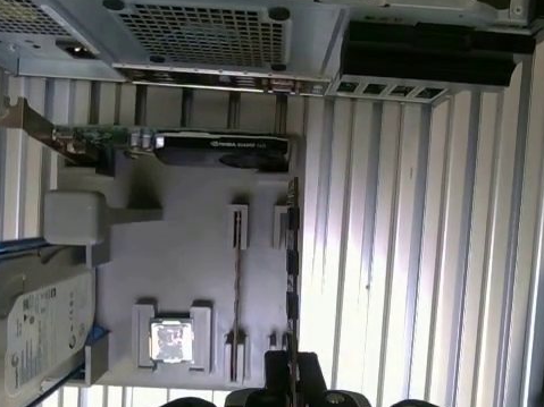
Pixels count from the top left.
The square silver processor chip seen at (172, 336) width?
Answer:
about 3.4 cm
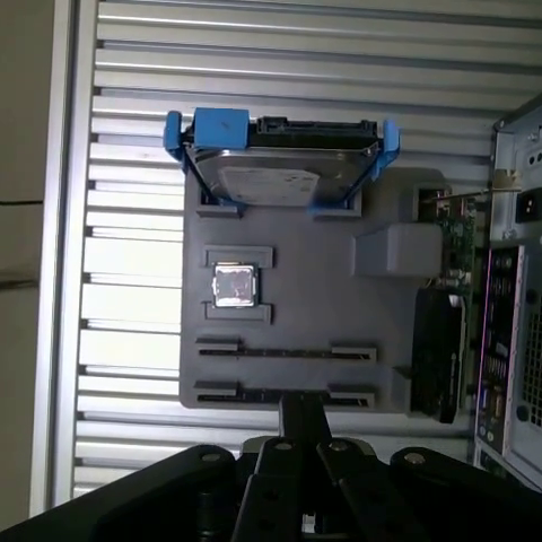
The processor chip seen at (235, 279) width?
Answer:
about 3.5 cm
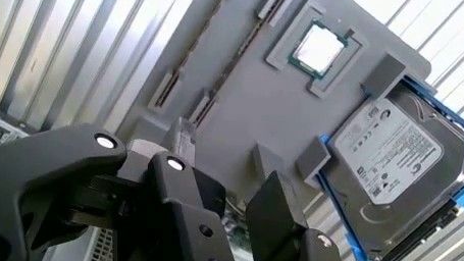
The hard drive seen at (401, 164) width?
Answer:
about 10.6 cm
